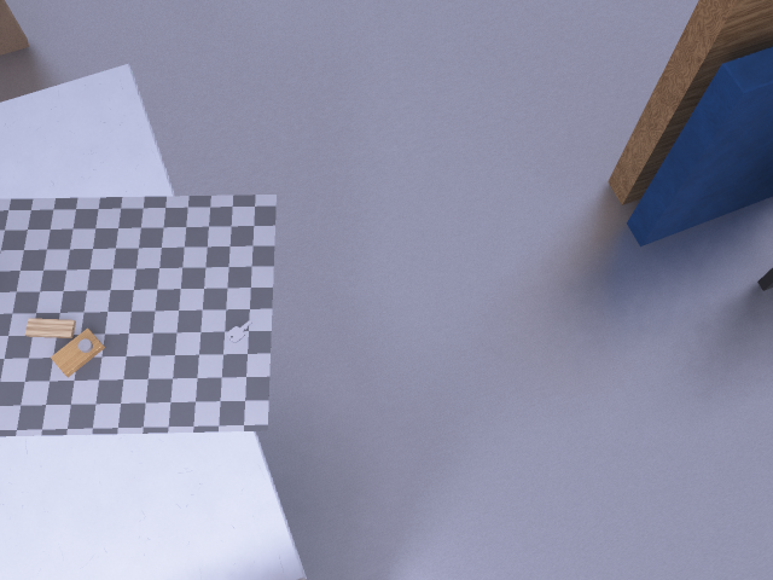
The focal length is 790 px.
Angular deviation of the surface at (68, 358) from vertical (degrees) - 90°
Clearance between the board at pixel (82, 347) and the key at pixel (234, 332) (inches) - 7 in
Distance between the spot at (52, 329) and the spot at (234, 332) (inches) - 11 in
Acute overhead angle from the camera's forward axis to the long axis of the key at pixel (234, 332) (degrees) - 47°
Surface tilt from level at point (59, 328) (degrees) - 0°
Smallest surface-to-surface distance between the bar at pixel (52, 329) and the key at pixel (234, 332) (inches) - 9 in
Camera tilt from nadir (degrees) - 24°
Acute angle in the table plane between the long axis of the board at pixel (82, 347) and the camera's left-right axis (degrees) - 44°
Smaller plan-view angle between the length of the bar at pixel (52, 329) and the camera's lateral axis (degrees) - 2°
